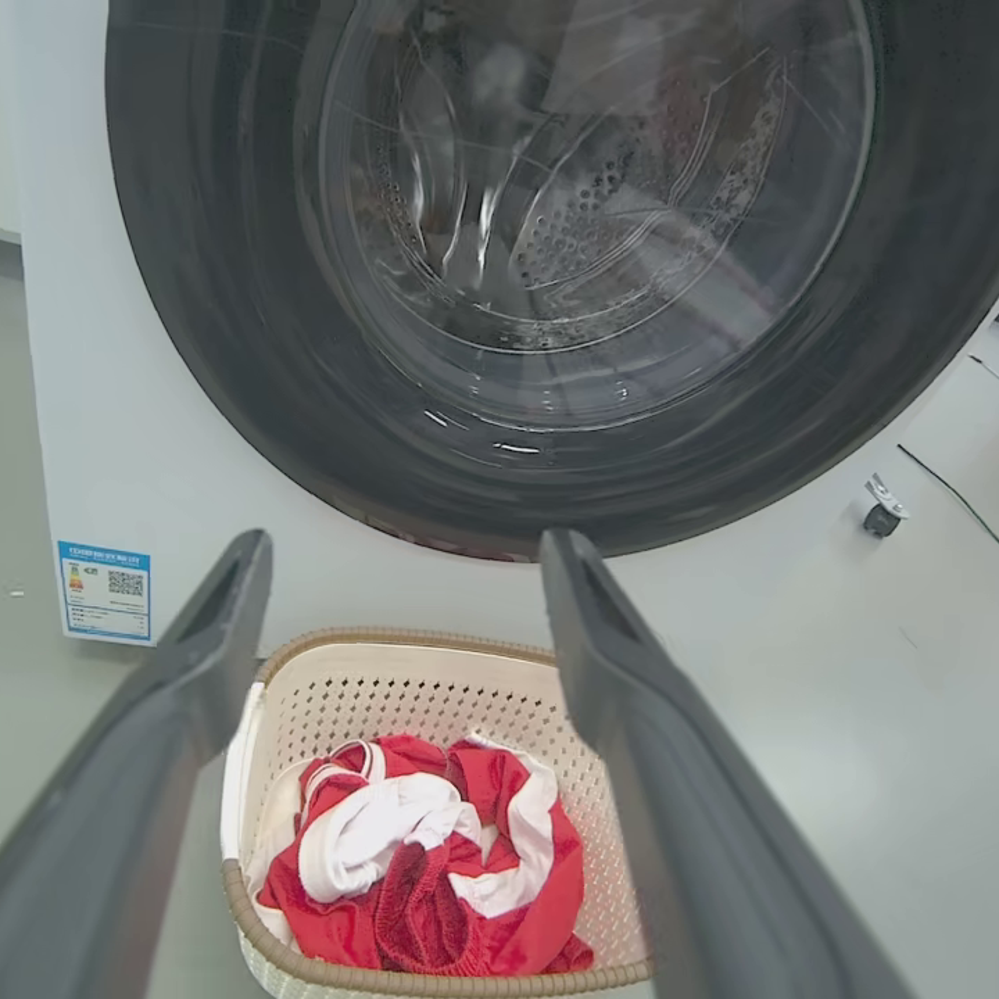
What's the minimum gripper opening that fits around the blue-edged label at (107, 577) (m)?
0.073
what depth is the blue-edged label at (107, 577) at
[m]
0.538
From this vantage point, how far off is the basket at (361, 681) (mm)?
539
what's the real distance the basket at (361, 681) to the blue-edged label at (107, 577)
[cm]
22.3
